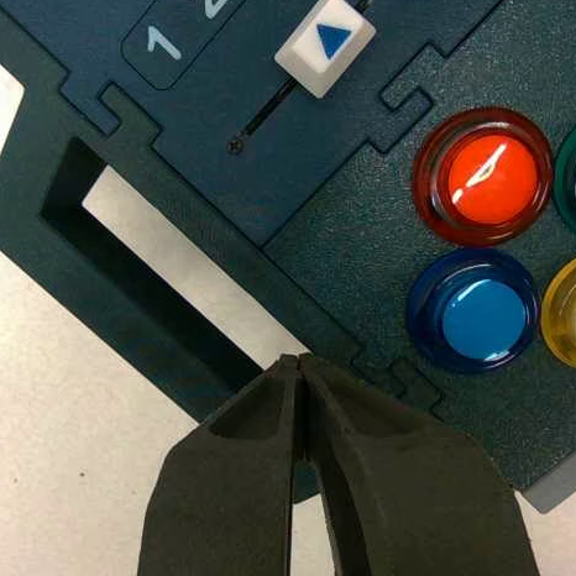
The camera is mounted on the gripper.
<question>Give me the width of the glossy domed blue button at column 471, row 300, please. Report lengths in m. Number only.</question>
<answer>0.032</answer>
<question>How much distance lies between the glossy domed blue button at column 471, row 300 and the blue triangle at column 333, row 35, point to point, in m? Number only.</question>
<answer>0.070</answer>
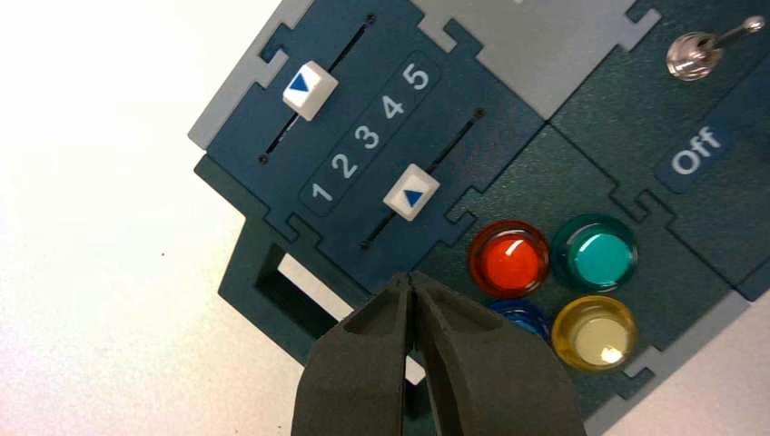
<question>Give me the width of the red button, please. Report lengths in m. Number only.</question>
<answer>0.031</answer>
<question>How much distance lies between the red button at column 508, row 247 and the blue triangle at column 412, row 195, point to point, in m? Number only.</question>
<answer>0.044</answer>
